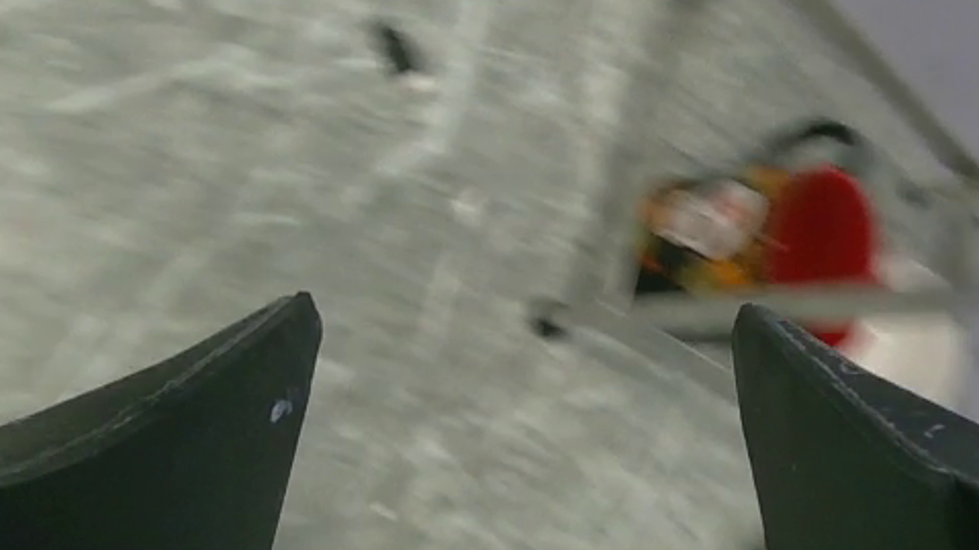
> If the wrist camera rolled 180 degrees about its lens axis, on which side of the red mug @ (826, 230) would the black cap @ (397, 48) appear, left or right?
A: left
B: right
B: right
> If you trim the photo inward from its right edge, which gets cut off first, the red mug @ (826, 230) or the black cap @ (397, 48)?
A: the red mug
B: the black cap
A: the red mug
